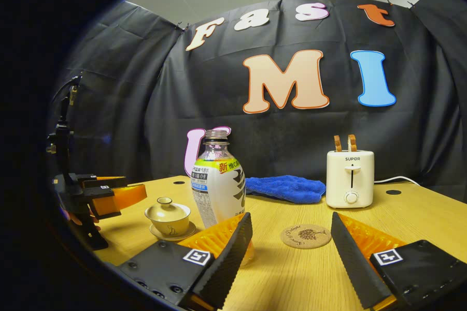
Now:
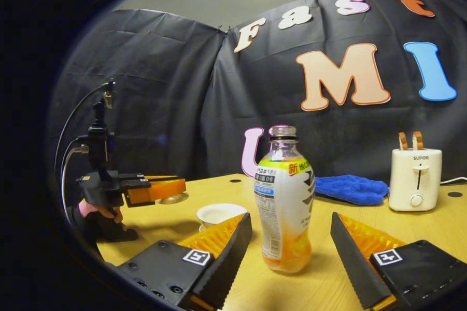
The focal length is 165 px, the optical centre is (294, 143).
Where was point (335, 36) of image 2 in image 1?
[285, 41]
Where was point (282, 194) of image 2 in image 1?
[214, 190]
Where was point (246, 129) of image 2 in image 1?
[189, 129]
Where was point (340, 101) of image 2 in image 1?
[280, 105]
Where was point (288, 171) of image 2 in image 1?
[219, 169]
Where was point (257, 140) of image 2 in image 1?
[199, 141]
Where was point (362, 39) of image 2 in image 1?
[311, 46]
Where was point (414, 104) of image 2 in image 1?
[353, 109]
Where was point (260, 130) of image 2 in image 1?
[202, 131]
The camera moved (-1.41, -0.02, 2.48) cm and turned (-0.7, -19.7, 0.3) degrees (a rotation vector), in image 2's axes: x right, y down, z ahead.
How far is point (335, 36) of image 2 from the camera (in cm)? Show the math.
Match in image 1: (285, 41)
Lens distortion: too large to triangulate
Estimated depth ~ 64.4 cm
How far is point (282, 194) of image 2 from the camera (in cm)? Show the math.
Match in image 1: (214, 190)
Lens distortion: too large to triangulate
Estimated depth ~ 13.9 cm
